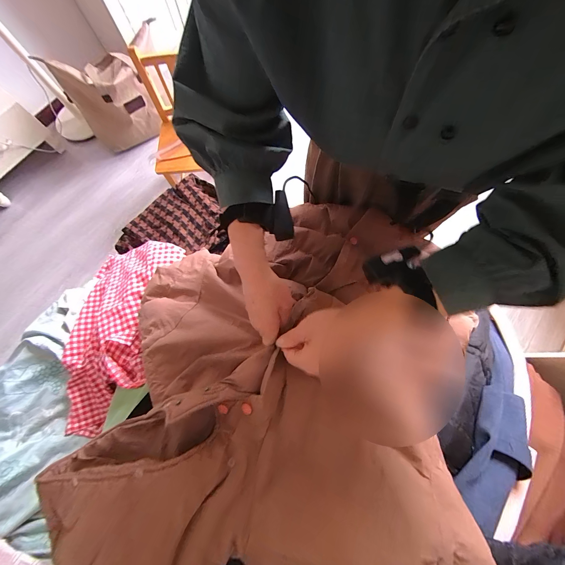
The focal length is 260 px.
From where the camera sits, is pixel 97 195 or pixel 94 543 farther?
pixel 97 195

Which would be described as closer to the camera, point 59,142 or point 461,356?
point 461,356

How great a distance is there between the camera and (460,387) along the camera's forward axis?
45.4 centimetres

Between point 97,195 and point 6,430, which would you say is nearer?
point 6,430

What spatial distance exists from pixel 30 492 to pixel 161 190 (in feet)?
4.658

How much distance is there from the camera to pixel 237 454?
0.360 meters

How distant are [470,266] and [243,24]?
0.997 ft

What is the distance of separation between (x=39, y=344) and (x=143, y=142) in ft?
4.172

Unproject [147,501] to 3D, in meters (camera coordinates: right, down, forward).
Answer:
(-0.167, 0.270, 0.323)

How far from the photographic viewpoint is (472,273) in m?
0.271

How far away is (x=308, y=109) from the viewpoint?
26.4 centimetres

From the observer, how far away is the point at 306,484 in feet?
1.068

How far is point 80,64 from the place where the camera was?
4.175 ft

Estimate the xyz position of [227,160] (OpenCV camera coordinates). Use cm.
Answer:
(-7.0, -15.5, 33.4)

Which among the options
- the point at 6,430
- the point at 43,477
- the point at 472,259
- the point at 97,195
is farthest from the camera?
the point at 97,195

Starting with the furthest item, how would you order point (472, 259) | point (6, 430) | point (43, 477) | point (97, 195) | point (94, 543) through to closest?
point (97, 195) > point (6, 430) > point (43, 477) > point (94, 543) > point (472, 259)

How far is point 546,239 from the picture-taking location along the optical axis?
23.2cm

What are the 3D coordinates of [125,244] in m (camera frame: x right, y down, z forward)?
(-0.497, -0.122, 0.828)

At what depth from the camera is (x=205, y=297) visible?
0.507 meters

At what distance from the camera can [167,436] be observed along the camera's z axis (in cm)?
40.1

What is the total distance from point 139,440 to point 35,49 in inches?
65.08

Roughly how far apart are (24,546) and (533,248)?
1.081 m

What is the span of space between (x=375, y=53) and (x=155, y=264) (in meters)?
0.645
